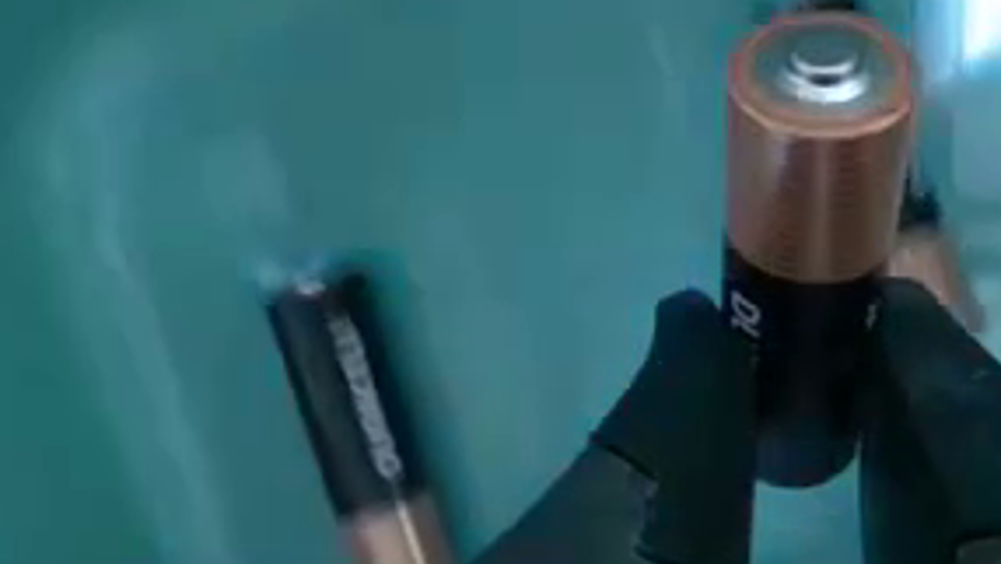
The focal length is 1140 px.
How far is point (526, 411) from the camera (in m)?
0.160
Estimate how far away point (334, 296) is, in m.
0.154
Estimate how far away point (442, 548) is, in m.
0.158
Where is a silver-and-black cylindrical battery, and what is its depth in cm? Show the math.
Position in the image: (323, 313)
Opposite edges: (312, 447), (406, 419)
Apparent size = √((406 - 312)² + (447 - 419)²) = 98 px
Physical size ≈ 1.3 cm
Distance = focal length × physical size / apparent size = 1140 × 1.3 / 98 = 15.1 cm
